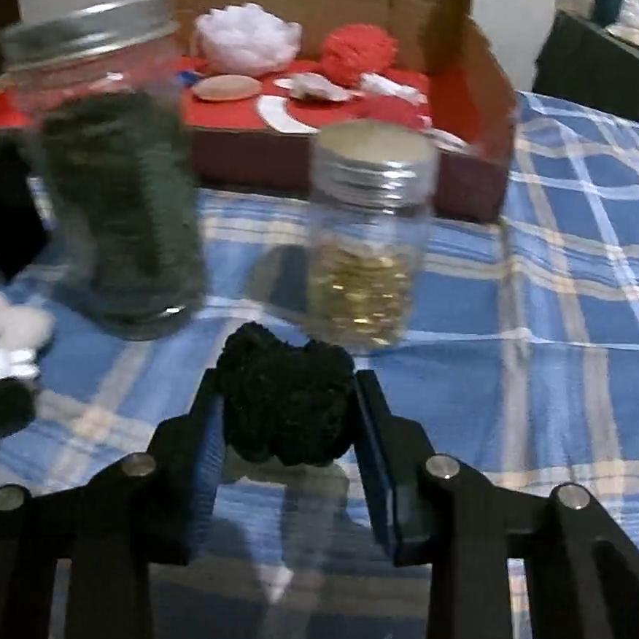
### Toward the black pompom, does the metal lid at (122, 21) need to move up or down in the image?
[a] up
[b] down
[b]

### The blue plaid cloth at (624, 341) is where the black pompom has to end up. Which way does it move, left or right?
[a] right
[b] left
[a]

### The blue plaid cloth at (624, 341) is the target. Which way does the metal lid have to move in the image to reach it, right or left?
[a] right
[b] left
[a]

